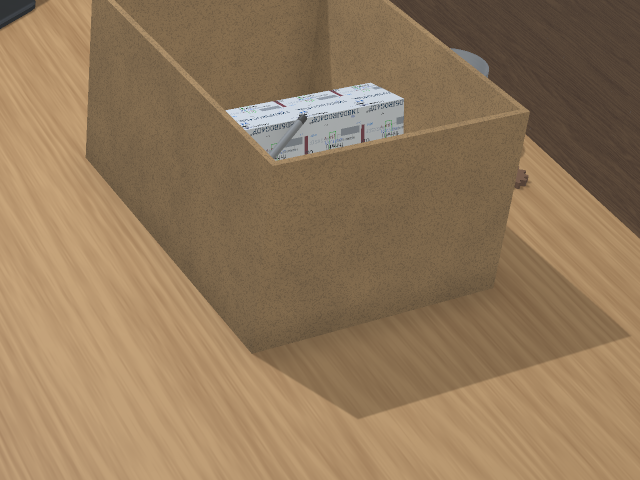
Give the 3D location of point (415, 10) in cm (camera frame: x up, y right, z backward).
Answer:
(61.0, 25.4, -443.2)

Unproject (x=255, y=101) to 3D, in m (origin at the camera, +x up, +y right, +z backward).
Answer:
(0.167, -0.078, -2.017)

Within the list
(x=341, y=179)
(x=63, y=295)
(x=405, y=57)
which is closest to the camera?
(x=341, y=179)

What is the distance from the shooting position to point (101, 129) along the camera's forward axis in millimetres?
1878

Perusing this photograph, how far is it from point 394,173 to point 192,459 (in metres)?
0.344

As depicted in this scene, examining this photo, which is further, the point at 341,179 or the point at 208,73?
the point at 208,73

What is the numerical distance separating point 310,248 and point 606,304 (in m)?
0.371

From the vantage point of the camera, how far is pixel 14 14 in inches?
86.44

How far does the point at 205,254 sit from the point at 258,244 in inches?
4.85

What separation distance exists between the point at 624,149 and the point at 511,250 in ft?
6.982

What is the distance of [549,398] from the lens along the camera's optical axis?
1.658m

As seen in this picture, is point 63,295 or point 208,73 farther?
point 208,73

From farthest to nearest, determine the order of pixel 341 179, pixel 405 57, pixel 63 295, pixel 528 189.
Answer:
pixel 528 189 → pixel 405 57 → pixel 63 295 → pixel 341 179

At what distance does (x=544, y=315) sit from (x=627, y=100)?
245.8 centimetres

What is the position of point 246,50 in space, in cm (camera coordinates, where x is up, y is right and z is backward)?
(22.3, -8.7, -196.7)

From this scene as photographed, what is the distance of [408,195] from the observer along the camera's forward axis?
1.660 meters

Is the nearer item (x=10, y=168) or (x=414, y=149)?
(x=414, y=149)

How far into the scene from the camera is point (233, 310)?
1680 millimetres

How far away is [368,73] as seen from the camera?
1.923m

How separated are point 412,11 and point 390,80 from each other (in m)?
2.580

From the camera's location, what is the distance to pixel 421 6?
445.7 cm

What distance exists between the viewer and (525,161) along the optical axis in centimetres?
204.4

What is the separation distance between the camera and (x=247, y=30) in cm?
195.2
